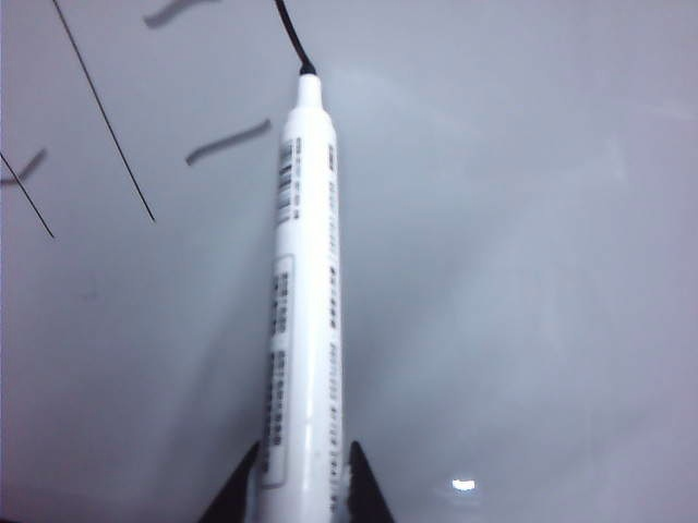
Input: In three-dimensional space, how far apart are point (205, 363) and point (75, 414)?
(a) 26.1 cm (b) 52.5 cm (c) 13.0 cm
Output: c
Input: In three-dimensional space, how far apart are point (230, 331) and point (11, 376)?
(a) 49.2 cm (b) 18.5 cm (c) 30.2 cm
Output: b
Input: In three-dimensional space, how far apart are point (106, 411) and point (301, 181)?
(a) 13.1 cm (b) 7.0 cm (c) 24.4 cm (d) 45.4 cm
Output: c
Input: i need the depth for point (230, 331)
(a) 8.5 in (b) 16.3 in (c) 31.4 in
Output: a
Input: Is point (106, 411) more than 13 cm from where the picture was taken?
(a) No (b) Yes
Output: b
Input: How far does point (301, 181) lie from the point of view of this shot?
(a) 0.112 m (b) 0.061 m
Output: a
